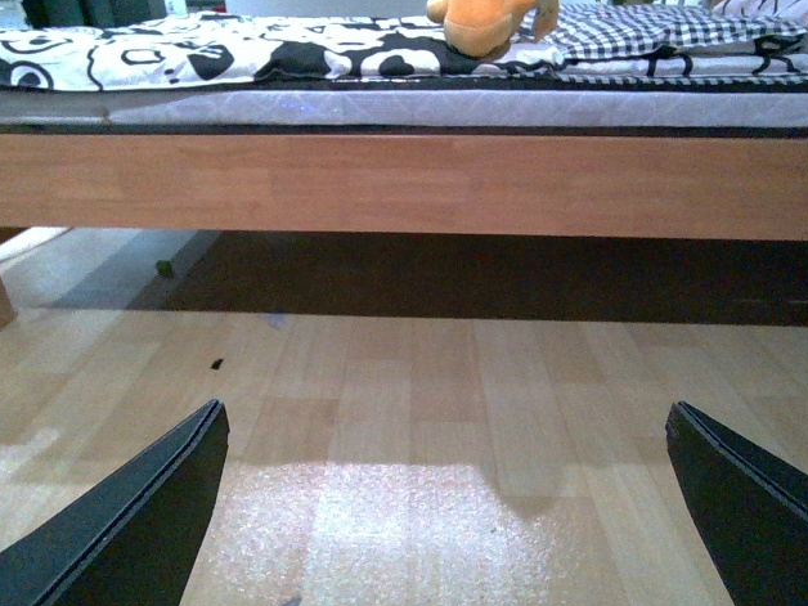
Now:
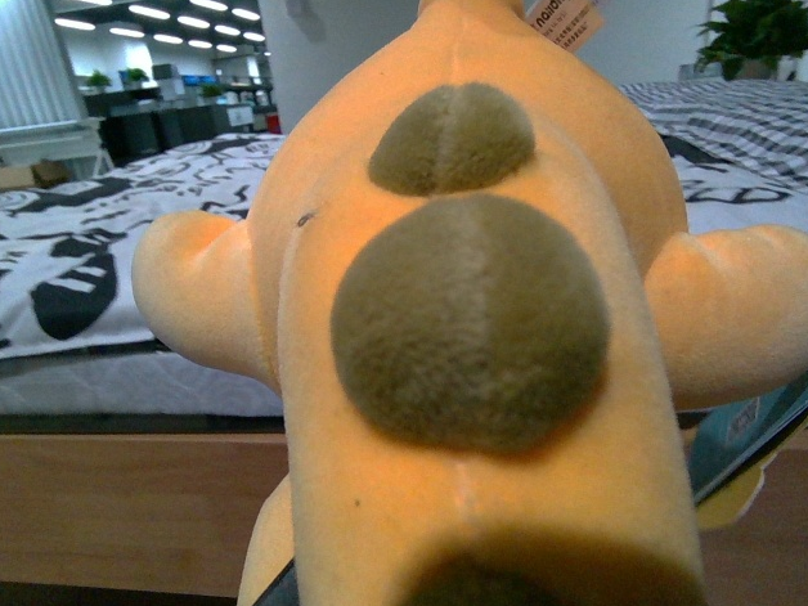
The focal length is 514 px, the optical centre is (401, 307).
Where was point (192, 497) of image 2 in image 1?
on the gripper
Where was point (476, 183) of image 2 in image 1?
out of view
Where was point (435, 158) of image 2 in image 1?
out of view
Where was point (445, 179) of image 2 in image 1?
out of view
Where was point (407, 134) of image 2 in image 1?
out of view
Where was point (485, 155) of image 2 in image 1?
out of view
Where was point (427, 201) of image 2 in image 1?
out of view
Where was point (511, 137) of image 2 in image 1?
out of view
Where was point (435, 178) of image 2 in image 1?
out of view
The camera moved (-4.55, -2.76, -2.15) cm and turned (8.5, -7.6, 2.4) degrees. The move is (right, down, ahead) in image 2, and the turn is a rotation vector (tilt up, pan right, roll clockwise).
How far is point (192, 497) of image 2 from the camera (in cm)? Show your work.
Same point in image 1: it moves with the camera, so can't triangulate
Depth ≈ 8.8 cm
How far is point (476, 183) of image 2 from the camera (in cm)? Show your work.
Same point in image 1: out of view, so can't triangulate
Depth ≈ 6.2 cm
